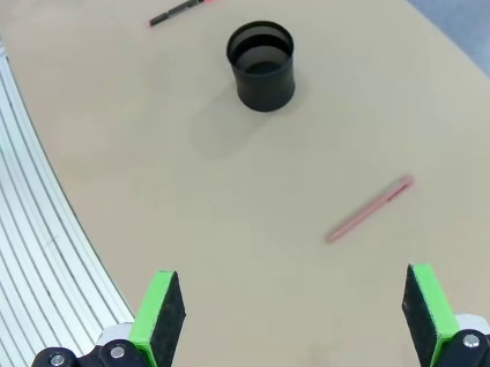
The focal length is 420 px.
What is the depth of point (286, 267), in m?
0.508
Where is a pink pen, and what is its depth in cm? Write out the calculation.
Pixel: (406, 180)
Edge pixels: (326, 241), (412, 177)
Apparent size = sqrt((412 - 326)**2 + (241 - 177)**2) = 107 px
Actual size ~ 14.1 cm
Distance = focal length * actual size / apparent size = 420 * 14.1 / 107 = 55.3 cm
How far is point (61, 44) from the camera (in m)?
0.636
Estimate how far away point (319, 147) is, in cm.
55.9
